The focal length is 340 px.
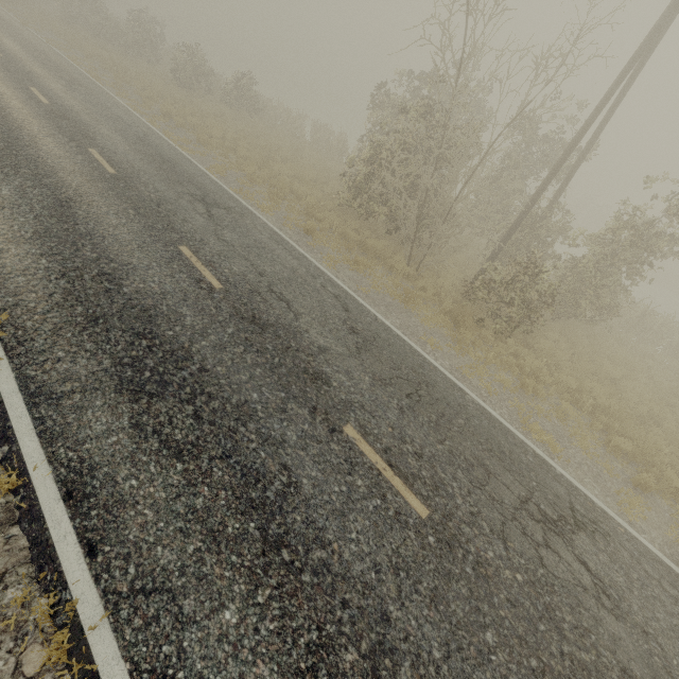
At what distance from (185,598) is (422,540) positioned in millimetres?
2940

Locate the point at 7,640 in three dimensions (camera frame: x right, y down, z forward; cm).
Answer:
(-283, 256, 289)

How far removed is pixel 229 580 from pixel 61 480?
2179mm

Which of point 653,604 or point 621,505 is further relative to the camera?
point 621,505

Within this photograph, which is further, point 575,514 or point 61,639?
point 575,514

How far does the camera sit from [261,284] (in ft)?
26.4

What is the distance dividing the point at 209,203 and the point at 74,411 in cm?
817

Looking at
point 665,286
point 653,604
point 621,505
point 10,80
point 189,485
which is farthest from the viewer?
point 665,286

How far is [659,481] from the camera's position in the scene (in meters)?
8.11

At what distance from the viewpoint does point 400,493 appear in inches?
198

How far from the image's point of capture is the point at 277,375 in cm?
599

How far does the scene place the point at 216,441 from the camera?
4.67m

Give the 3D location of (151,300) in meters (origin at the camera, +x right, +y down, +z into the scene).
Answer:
(-3.50, -0.72, 6.31)

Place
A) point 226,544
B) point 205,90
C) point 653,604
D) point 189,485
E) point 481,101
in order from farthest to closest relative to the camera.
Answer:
point 205,90, point 481,101, point 653,604, point 189,485, point 226,544

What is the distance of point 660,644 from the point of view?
4711mm

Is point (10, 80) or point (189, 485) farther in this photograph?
point (10, 80)

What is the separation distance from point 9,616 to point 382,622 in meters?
3.53

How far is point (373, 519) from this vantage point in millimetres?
4594

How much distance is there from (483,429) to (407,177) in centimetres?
1005

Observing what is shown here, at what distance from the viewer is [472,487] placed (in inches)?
222
